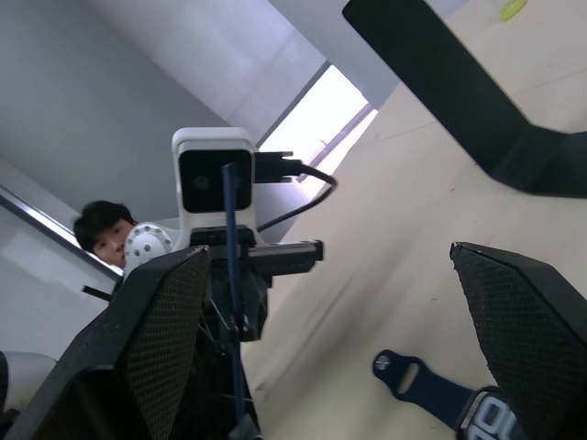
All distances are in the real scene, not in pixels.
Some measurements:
Between the spot at pixel (531, 385) and the spot at pixel (556, 294), what's the distance?
0.019 metres
Along the viewing direction, how far away is the spot at pixel (531, 385)?
0.069 metres
is the spot at pixel (556, 294) further away than 0.1 metres from cam
Yes or no?
No
How far back from the lens is the spot at pixel (200, 212)?
0.217 metres
